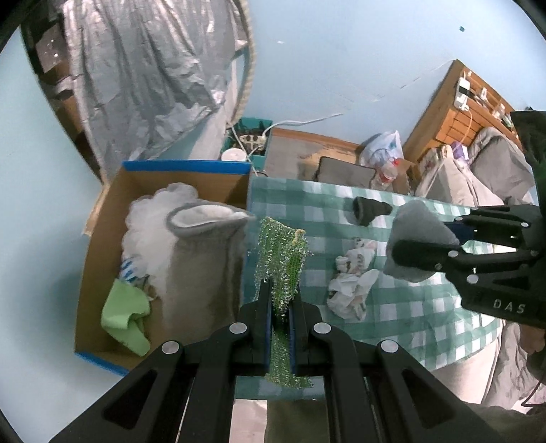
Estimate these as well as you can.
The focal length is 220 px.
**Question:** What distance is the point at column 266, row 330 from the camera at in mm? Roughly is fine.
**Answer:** About 80 mm from the camera.

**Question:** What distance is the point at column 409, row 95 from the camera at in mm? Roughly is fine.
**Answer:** About 955 mm from the camera.

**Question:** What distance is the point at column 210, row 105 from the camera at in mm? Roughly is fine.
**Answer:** About 508 mm from the camera.

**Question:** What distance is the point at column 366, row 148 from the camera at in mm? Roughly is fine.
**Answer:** About 1287 mm from the camera.

